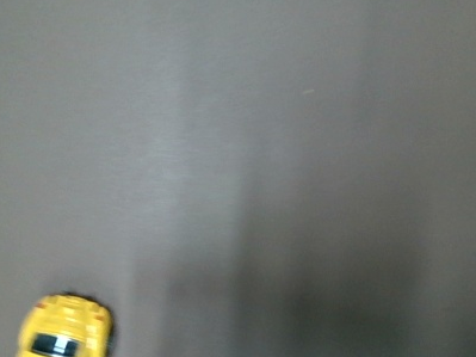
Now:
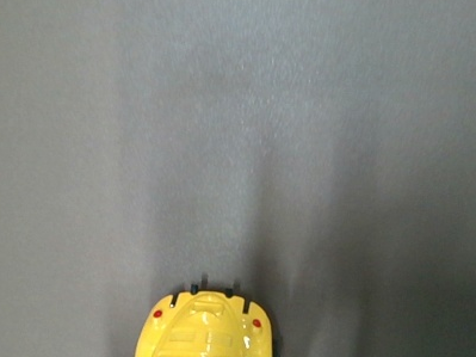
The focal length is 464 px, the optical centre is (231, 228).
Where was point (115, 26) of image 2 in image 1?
[12, 137]
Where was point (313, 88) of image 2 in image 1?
[126, 177]
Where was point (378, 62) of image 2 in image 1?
[160, 164]
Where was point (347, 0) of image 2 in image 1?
[143, 131]
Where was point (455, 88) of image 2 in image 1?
[201, 179]
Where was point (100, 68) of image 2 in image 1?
[3, 161]
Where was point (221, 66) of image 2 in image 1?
[74, 162]
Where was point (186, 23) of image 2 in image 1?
[54, 138]
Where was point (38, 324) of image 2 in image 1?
out of view
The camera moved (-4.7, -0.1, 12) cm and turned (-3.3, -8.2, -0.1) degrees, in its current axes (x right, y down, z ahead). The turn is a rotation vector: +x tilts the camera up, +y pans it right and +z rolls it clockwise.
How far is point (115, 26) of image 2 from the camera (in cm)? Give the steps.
Match in image 1: (12, 137)
Lens distortion: small
Without the rotation = (12, 137) rotated by (3.3, 8.2, 0.1) degrees = (87, 114)
Disparity in y = 114 - 26 = 88 px
Pixels from centre = 114 - 228 = -114 px
Depth = (focal length * move down - pixels from centre * move ahead) / disparity = (464 * (-0.1) - (-114) * 12) / 88 = (-46.4 - (-1368)) / 88 = 1321.6 / 88 = 15.0 cm
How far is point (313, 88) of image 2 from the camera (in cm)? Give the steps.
Match in image 1: (126, 177)
Lens distortion: small
Without the rotation = (126, 177) rotated by (3.3, 8.2, 0.1) degrees = (194, 151)
Disparity in x = 194 - 313 = -119 px
Pixels from centre = 194 - 231 = -37 px
Depth = (focal length * move right - pixels from centre * move ahead) / disparity = (464 * (-4.7) - (-37) * 12) / (-119) = (-2180.8 - (-444)) / (-119) = -1736.8 / (-119) = 14.6 cm
